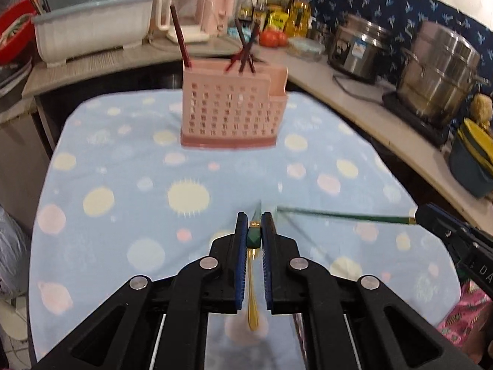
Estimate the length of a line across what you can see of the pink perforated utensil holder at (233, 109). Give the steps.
True size ~ 17.9 cm
Edges: (182, 102), (285, 106)
Size in pixels = sqrt((285 - 182)**2 + (106 - 102)**2) = 103 px
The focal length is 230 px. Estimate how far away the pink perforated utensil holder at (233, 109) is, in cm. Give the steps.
Depth = focal length * true size / size in pixels = 230 * 17.9 / 103 = 40.0 cm
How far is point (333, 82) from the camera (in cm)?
75.9
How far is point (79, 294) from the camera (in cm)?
17.3
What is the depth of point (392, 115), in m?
0.676
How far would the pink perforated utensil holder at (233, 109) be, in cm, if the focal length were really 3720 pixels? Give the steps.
Depth = focal length * true size / size in pixels = 3720 * 17.9 / 103 = 646.5 cm
